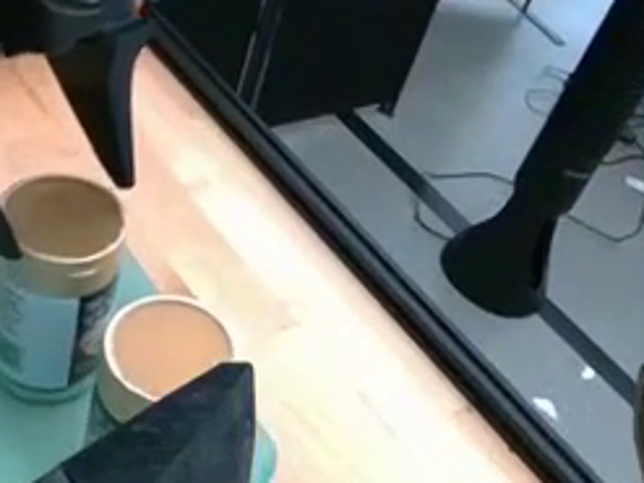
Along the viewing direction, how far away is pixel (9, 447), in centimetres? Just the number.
42.8
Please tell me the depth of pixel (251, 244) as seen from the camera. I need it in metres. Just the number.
0.580
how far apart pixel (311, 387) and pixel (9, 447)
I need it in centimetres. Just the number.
17.1
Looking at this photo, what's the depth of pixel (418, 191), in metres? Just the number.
2.087
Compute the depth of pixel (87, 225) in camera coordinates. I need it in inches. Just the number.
15.6
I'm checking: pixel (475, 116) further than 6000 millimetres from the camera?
no
